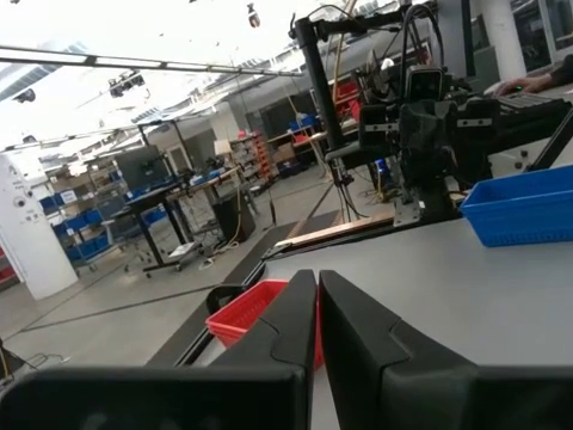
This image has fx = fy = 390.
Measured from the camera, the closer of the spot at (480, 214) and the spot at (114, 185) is the spot at (480, 214).
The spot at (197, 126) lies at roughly 4.73 meters from the camera.
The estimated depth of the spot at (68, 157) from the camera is 4.43 meters.
